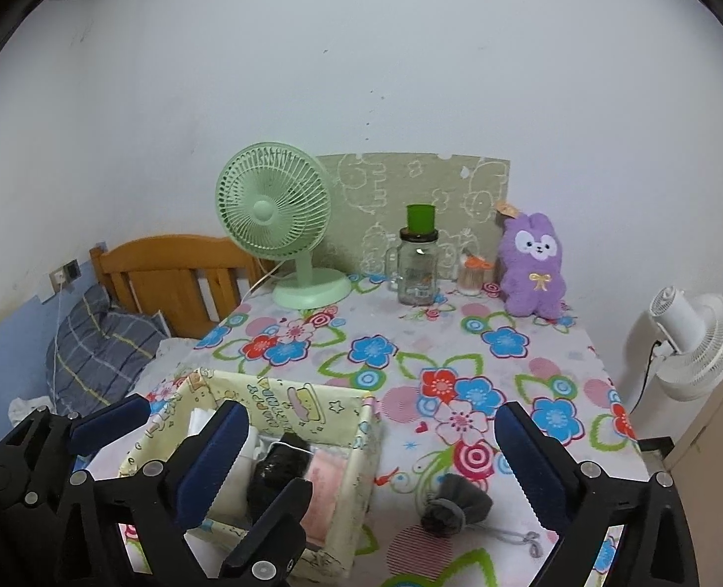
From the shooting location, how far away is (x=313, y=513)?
19.9cm

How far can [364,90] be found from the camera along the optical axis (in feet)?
1.791

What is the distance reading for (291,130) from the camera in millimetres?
621

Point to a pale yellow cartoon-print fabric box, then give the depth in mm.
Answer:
(294,400), 268 mm

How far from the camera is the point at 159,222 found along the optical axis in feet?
2.696

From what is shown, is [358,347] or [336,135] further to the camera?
[336,135]

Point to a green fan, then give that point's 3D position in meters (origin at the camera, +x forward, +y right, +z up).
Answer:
(279, 217), at (0.474, -0.132, 0.125)

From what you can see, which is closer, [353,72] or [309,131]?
[353,72]

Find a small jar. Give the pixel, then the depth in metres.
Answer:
(472, 276), 0.588 metres

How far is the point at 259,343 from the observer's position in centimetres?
49.8

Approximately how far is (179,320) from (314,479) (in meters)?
0.940

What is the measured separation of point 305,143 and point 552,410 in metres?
0.694

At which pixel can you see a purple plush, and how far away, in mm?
[534, 266], 504 mm

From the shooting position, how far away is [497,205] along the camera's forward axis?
1.922 ft

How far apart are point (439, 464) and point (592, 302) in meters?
0.621

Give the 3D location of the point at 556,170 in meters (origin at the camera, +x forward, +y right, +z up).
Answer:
(0.516, 0.410, 0.272)

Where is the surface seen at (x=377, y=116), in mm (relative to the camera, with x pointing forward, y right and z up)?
(569, 32, 376)

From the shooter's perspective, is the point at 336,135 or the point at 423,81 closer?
the point at 423,81

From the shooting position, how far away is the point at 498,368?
15.85 inches

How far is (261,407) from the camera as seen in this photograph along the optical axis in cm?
28.0

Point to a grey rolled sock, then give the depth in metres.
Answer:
(455, 504), 0.200 metres

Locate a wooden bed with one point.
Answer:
(175,271)

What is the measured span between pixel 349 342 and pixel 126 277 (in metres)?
1.059
